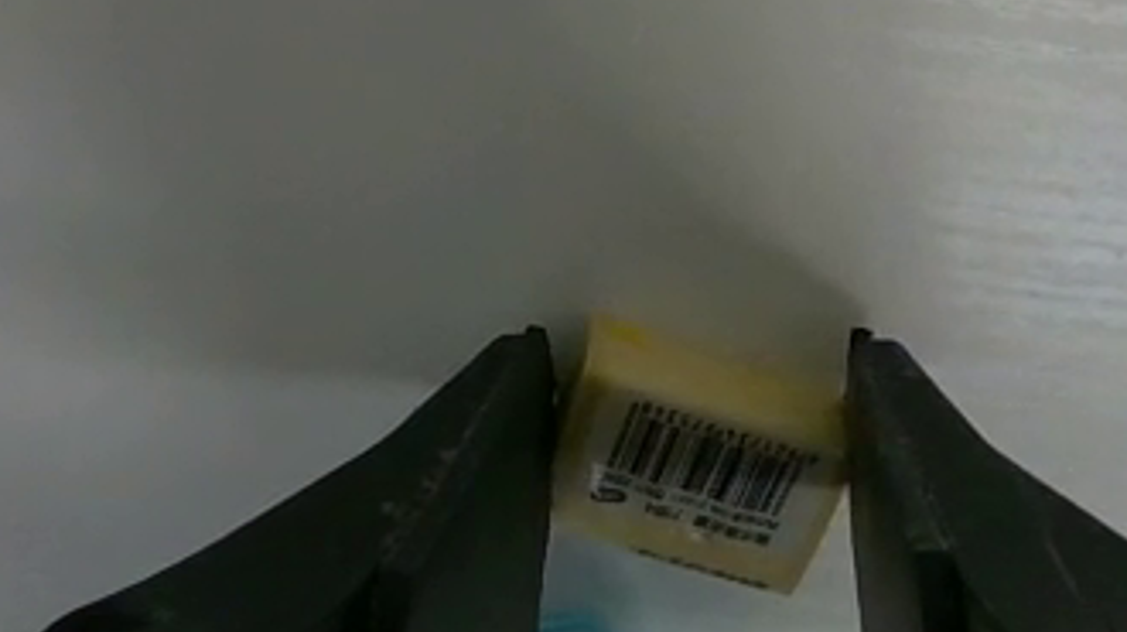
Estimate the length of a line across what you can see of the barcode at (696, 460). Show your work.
True size ≈ 2.0 cm
Edges: (615, 435), (792, 490)
Apparent size = √((792 - 615)² + (490 - 435)²) = 185 px
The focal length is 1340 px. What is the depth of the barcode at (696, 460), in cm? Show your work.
Distance = focal length × true size / apparent size = 1340 × 2.0 / 185 = 14.5 cm
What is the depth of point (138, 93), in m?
0.135
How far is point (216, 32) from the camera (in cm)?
13.2
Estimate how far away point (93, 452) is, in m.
0.152
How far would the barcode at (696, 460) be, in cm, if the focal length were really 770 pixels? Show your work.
Distance = focal length × true size / apparent size = 770 × 2.0 / 185 = 8.3 cm
